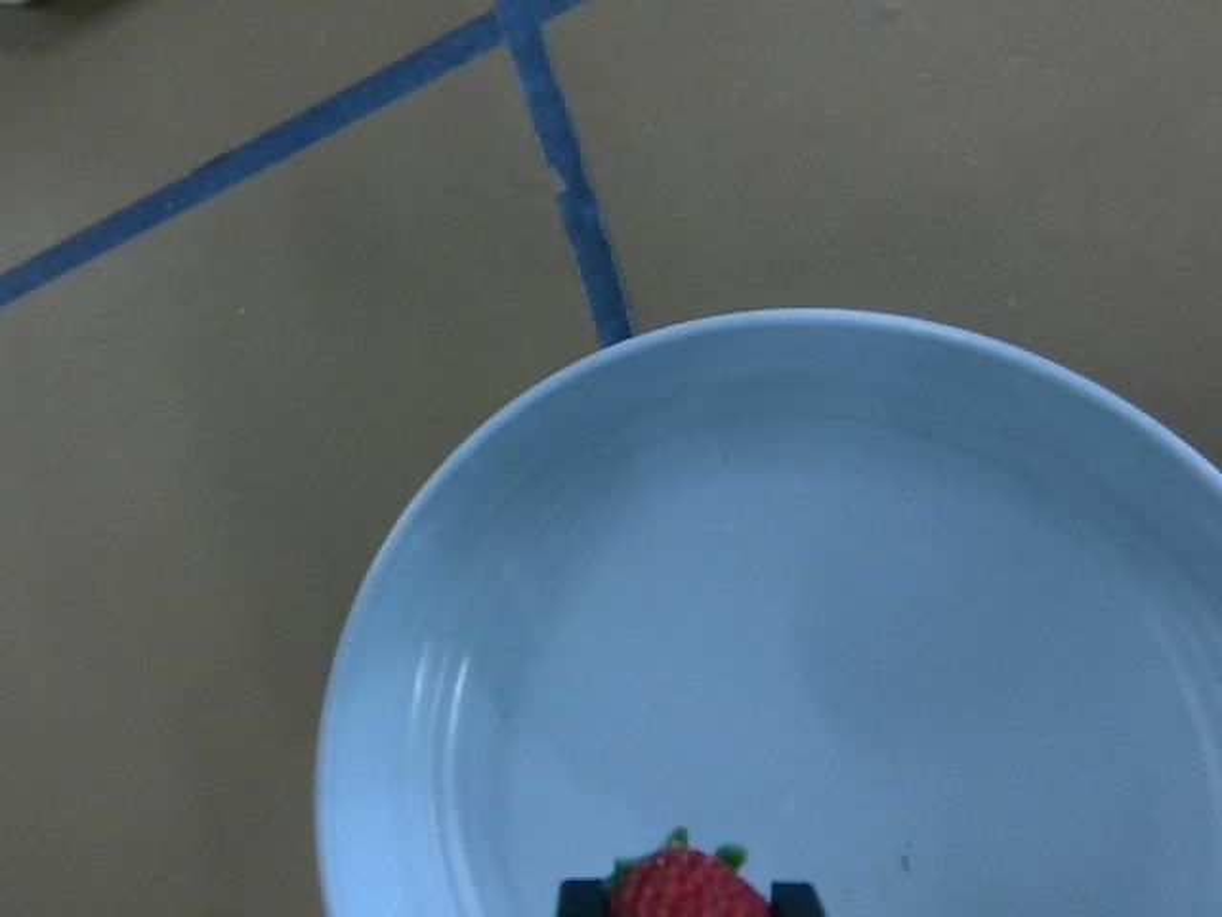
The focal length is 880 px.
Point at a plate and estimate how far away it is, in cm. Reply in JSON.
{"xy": [846, 593], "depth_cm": 18.5}
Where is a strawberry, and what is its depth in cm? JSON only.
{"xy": [680, 879], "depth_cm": 14.4}
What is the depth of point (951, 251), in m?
0.19
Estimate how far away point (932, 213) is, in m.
0.19
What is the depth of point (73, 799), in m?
0.25
